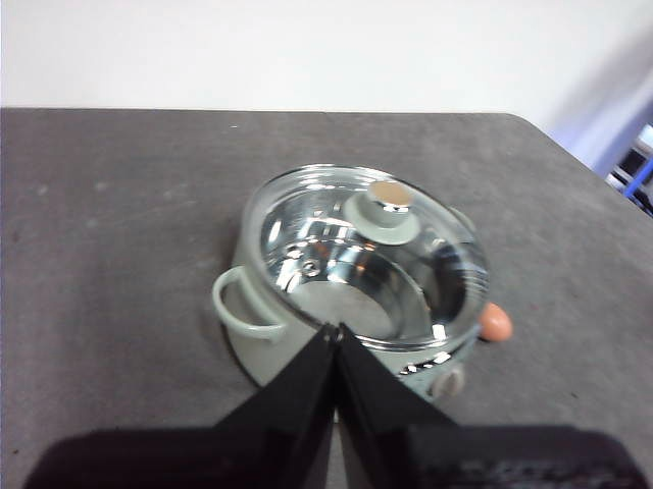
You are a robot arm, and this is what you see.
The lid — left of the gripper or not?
No

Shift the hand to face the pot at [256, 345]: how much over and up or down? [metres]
Left by 0.065 m, then down by 0.143 m

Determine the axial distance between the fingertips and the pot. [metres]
0.219 m

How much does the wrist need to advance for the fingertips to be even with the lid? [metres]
0.377 m

